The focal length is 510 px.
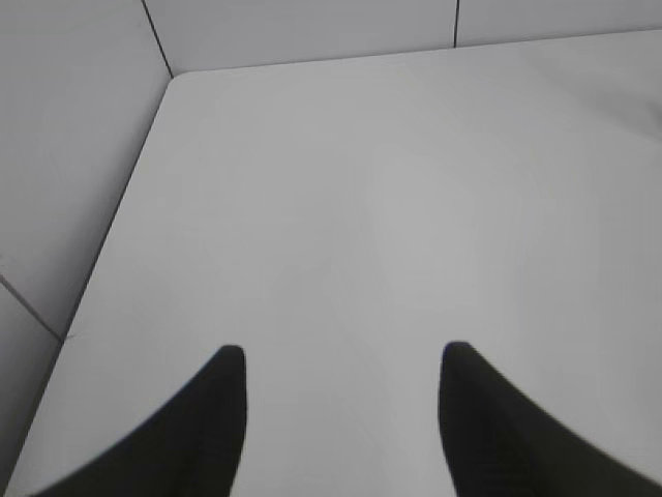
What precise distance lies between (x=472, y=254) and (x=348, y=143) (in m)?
0.206

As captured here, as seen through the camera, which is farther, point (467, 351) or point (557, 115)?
point (557, 115)

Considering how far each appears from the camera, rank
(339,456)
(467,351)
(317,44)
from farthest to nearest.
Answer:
(317,44) > (339,456) > (467,351)

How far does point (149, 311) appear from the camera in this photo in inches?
17.70

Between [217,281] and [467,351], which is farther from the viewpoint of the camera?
[217,281]

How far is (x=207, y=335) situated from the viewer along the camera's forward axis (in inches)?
16.64

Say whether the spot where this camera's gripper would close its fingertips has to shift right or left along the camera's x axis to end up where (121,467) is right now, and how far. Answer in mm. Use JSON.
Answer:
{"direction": "left", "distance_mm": 32}

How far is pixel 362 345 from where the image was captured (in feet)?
1.301

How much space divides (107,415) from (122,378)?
30 mm

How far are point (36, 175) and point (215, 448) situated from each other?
450mm

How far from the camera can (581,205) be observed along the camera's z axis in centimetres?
46.3

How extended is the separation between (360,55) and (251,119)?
0.635 feet

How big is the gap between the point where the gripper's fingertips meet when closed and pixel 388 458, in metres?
0.247

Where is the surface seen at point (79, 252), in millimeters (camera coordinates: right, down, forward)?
(-253, 21, 514)

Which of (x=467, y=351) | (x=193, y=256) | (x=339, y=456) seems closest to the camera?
(x=467, y=351)

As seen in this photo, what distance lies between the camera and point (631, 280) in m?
0.403

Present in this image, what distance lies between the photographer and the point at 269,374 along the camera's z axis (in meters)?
0.391

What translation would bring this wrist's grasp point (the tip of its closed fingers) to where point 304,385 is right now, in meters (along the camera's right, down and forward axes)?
(-0.023, 0.080, 0.261)

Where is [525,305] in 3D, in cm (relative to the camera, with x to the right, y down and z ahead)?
(15.2, 5.8, 40.0)

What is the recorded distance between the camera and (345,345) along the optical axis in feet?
1.308

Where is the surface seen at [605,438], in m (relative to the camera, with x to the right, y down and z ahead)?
(0.175, 0.132, 0.327)

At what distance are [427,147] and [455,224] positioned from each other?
4.60 inches

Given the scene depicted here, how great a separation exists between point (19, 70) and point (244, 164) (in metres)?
0.225

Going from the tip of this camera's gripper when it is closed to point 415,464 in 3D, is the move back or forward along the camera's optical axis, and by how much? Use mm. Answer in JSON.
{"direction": "forward", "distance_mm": 212}

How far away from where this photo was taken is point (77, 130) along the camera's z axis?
0.524m

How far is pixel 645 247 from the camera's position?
0.422 m

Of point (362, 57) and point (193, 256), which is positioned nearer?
point (193, 256)
